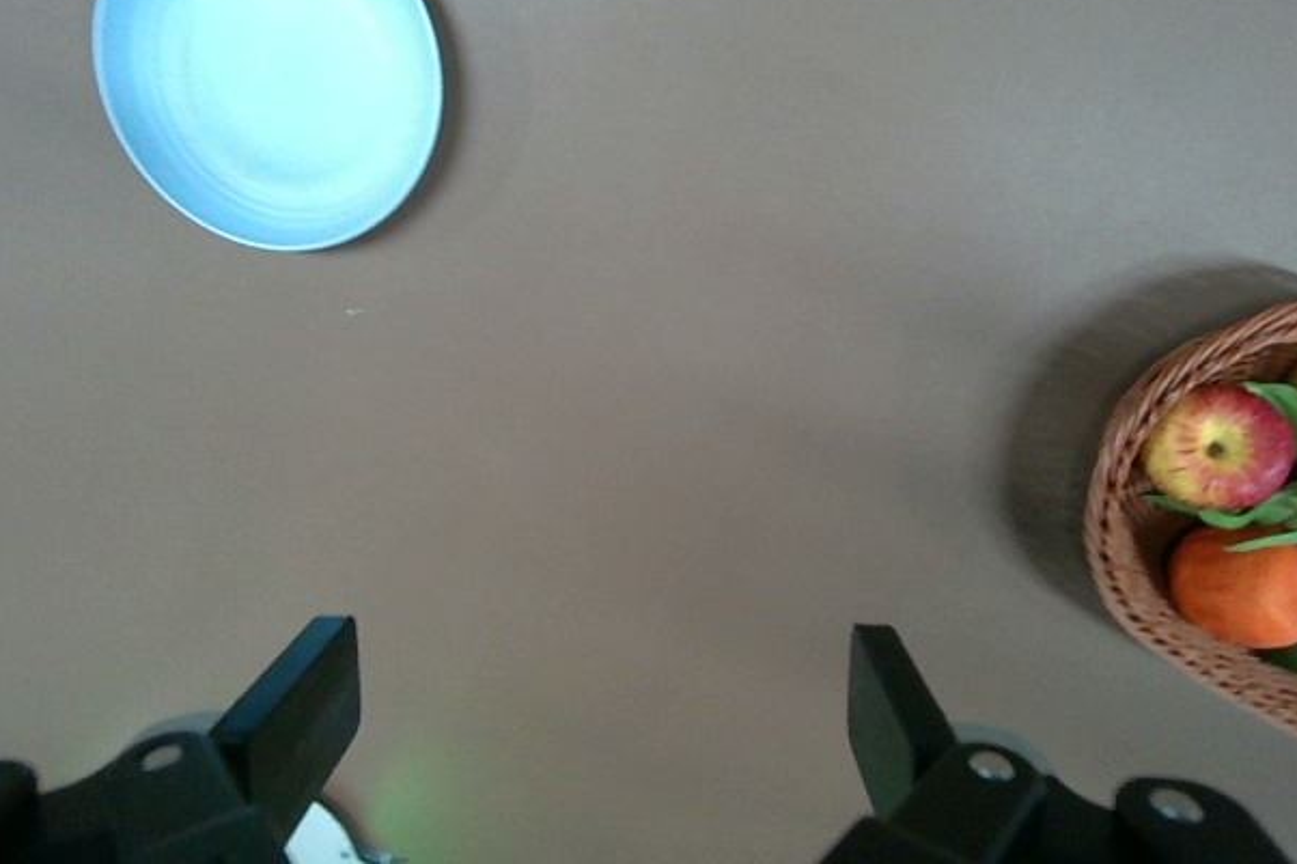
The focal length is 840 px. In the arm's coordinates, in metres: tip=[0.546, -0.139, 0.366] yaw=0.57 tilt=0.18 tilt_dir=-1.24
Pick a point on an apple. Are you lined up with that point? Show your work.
Apple: pixel (1222, 449)
Spot straight below the gripper: (664, 303)
Error right in the picture ~ 0.305 m
Error up in the picture ~ -0.071 m
Picture right, in the arm's axes = (cos(yaw), sin(yaw)) = (cos(0.57), sin(0.57)) = (0.842, 0.540)
Picture up, in the arm's axes = (-sin(yaw), cos(yaw)) = (-0.540, 0.842)
Move = error right * picture right + error up * picture up = 0.305 * (0.842, 0.540) + (-0.071) * (-0.540, 0.842) = (0.295, 0.105) m
Target = tip + move = (0.546, -0.139) + (0.295, 0.105) = (0.841, -0.034) m
Distance to move = sqrt(0.295**2 + 0.105**2) = 0.313 m
Lined up (within 0.02 m)? 0.313 >= 0.02, so no
